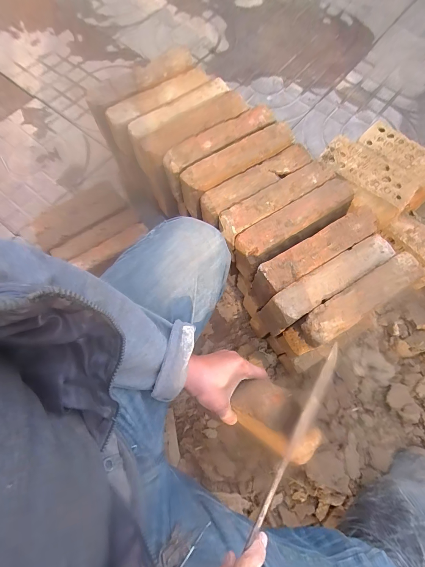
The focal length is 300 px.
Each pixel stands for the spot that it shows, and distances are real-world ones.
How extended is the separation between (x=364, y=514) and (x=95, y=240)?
81.0cm

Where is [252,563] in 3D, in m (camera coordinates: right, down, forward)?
(0.038, 0.264, 0.271)

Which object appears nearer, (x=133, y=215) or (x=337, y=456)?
(x=337, y=456)

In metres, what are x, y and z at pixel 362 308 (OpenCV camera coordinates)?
(0.233, 0.040, 0.458)

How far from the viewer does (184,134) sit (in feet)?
1.948

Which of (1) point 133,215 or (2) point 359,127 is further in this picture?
(2) point 359,127

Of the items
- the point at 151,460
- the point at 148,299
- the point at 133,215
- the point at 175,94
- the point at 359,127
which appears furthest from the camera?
the point at 359,127

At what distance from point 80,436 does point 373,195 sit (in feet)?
2.536

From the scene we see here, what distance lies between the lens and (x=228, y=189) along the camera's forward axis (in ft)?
1.831

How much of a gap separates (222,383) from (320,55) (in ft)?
4.774

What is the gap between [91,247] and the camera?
0.786 meters

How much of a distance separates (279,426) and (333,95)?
126.6 cm

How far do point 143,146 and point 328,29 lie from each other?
129.8 cm

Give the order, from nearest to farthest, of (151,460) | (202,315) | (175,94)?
1. (151,460)
2. (202,315)
3. (175,94)

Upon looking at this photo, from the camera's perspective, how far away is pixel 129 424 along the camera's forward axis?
365 mm

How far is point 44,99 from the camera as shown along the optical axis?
3.814ft

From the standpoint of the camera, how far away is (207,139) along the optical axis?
590mm

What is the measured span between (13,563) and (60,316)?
12.9 cm

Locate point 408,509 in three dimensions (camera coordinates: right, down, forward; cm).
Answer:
(34.1, 39.3, 49.7)

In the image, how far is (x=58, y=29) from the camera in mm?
1353

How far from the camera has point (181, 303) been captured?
0.426 m

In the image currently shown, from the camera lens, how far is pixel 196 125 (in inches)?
23.45

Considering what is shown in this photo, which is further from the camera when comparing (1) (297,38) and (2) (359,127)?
(1) (297,38)
